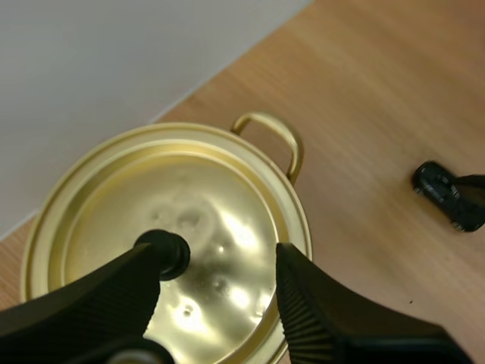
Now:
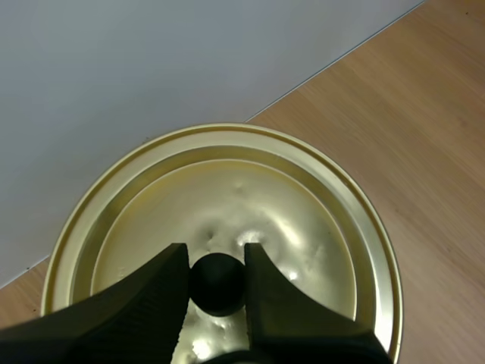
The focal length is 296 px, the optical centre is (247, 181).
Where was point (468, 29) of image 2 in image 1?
out of view
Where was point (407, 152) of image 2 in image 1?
[422, 78]
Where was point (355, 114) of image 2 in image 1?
[355, 38]
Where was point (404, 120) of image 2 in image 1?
[417, 40]
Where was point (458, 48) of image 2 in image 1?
out of view
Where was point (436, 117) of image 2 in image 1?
[460, 32]
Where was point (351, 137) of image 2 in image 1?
[351, 65]
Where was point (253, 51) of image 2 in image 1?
out of view
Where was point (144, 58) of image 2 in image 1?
out of view
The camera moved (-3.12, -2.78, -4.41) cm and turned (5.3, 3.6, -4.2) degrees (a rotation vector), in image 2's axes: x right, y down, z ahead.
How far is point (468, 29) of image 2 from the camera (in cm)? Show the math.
Same point in image 1: out of view, so can't triangulate
Estimated depth: about 43.9 cm
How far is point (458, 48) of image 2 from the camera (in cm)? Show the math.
Same point in image 1: out of view, so can't triangulate
Estimated depth: about 42.2 cm
